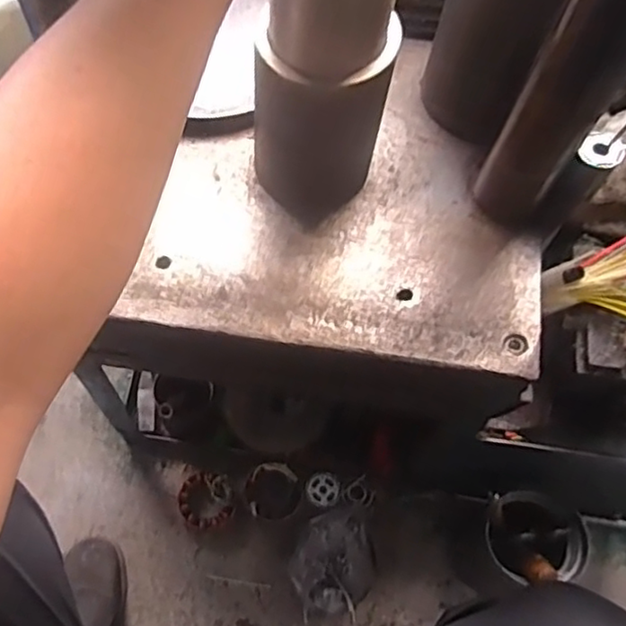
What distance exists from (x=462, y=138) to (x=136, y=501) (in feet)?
2.147

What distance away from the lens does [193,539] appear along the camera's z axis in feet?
2.862

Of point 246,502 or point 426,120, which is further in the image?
point 246,502

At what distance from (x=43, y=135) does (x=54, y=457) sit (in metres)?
0.795

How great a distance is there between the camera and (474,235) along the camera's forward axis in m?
0.619

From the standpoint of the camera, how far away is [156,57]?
0.951 feet

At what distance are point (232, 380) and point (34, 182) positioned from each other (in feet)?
2.074

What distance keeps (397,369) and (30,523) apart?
1.388 feet

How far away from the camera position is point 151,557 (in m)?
0.856

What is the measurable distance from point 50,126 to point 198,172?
1.273 feet

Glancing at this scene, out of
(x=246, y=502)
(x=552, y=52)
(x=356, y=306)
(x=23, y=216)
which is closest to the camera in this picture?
(x=23, y=216)

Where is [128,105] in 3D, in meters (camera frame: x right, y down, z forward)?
(-0.082, -0.090, 0.271)

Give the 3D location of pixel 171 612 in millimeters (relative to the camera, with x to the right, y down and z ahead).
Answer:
(-203, 427, 824)

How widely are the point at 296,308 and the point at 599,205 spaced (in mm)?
382

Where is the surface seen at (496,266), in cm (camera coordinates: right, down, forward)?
(16.4, -4.0, 60.6)

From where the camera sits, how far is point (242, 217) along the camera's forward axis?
1.998ft

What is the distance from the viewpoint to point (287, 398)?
0.849 meters

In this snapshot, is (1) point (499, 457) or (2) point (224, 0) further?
(1) point (499, 457)

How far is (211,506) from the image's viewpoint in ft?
2.844

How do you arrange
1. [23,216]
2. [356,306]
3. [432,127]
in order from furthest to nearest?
[432,127] → [356,306] → [23,216]

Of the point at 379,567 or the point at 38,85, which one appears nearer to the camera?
the point at 38,85

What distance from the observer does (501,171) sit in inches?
23.48

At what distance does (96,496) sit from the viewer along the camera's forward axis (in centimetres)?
88.3
